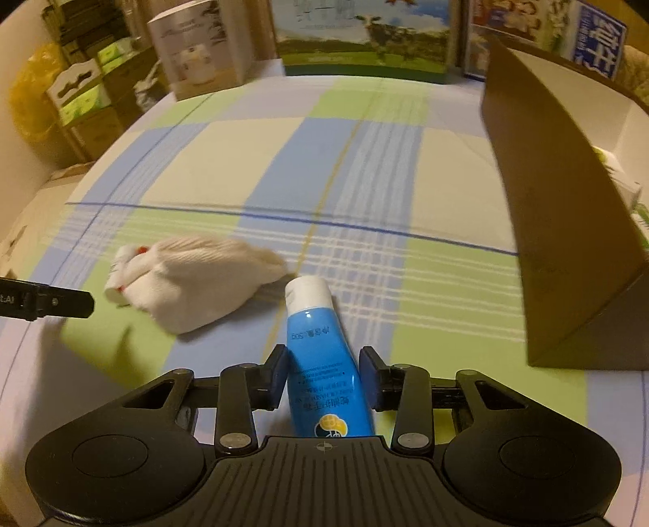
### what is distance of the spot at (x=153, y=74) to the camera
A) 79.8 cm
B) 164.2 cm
A

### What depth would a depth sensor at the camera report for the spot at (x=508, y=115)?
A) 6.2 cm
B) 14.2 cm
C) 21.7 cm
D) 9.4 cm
C

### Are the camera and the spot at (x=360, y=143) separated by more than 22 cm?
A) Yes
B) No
A

